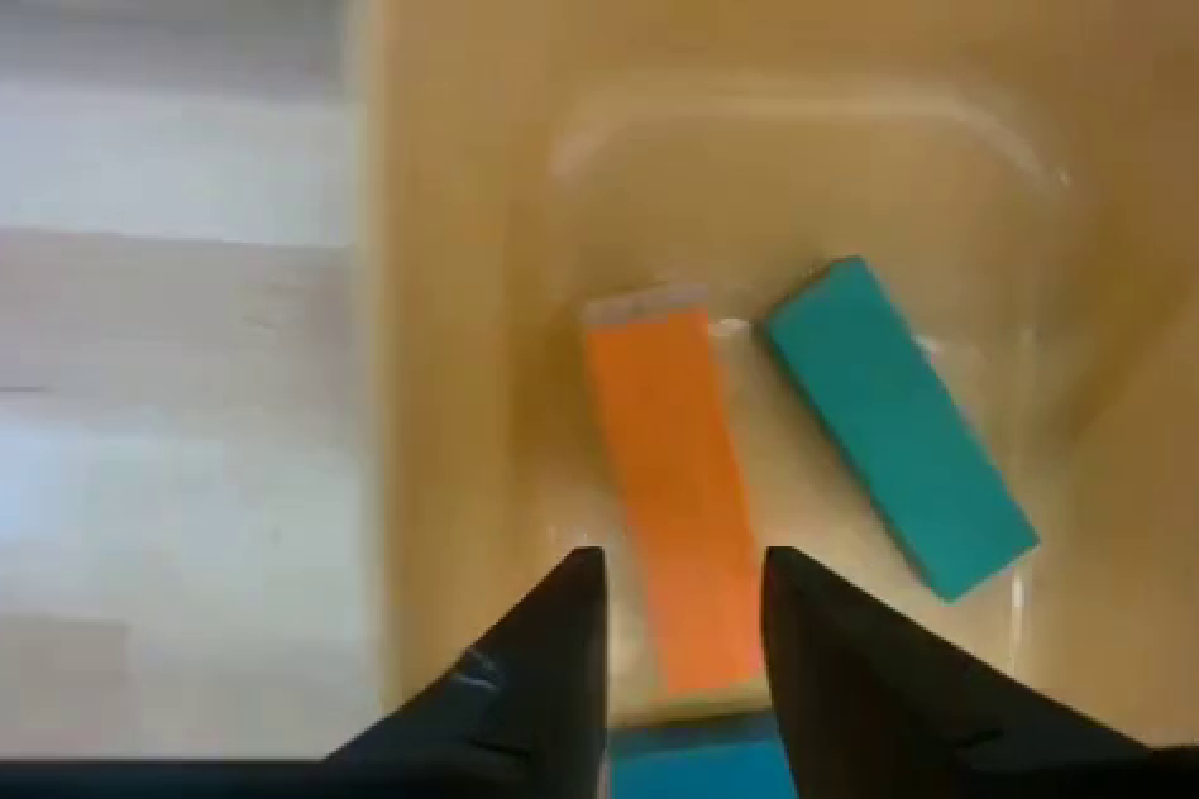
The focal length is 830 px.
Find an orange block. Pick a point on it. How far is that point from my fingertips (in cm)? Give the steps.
Where the fingertips would meet: at (705, 593), depth ≈ 10.9 cm
Orange block: at (658, 383), depth ≈ 15.9 cm
Forward = object depth - fingertip depth = 15.9 - 10.9 = 5.0 cm
Right of the fingertips ≈ -0.4 cm
Down from the fingertips ≈ -3.2 cm
Total distance = √(forward² + right² + down²) = √(5.0² + (-0.4)² + (-3.2)²) = 5.9 cm
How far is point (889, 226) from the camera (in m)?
0.179
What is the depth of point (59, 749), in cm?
19.5
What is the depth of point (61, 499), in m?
0.188
